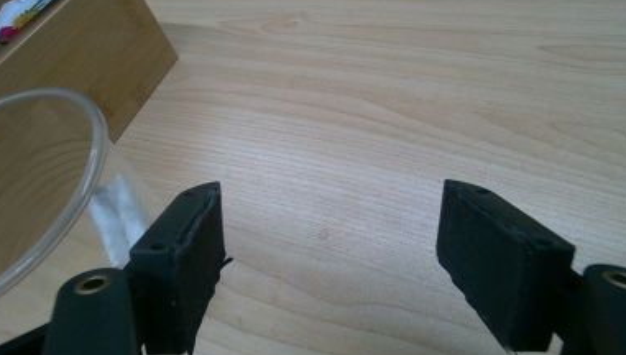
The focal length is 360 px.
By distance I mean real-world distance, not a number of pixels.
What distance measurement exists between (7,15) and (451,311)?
11.12 inches

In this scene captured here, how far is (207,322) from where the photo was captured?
0.154 m

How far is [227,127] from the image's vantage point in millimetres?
215

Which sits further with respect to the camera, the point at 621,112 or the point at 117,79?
the point at 117,79

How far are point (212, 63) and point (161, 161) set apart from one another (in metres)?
0.085

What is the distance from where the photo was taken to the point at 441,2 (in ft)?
0.794

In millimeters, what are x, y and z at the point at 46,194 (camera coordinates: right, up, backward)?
(-98, -6, -127)

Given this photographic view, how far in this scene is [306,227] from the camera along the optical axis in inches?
6.72

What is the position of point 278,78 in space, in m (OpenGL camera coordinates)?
(-0.022, 0.064, -0.230)

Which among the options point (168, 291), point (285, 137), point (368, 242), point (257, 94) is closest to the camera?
point (168, 291)

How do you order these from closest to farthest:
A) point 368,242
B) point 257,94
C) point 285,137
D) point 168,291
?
1. point 168,291
2. point 368,242
3. point 285,137
4. point 257,94

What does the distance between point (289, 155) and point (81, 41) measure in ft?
0.430

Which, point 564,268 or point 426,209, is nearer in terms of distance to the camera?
point 564,268

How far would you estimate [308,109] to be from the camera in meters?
0.211

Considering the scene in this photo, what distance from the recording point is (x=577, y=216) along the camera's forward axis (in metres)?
0.152

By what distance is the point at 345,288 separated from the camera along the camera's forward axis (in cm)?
15.2

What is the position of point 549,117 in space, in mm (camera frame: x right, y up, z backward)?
(117, 30, -180)

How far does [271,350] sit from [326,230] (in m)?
0.056

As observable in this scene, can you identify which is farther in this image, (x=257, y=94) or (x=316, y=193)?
(x=257, y=94)

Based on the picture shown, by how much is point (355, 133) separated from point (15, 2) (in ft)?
0.723

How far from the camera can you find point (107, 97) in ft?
0.700

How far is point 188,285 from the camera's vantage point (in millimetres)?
70

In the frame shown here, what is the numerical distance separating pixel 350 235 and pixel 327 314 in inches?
1.43
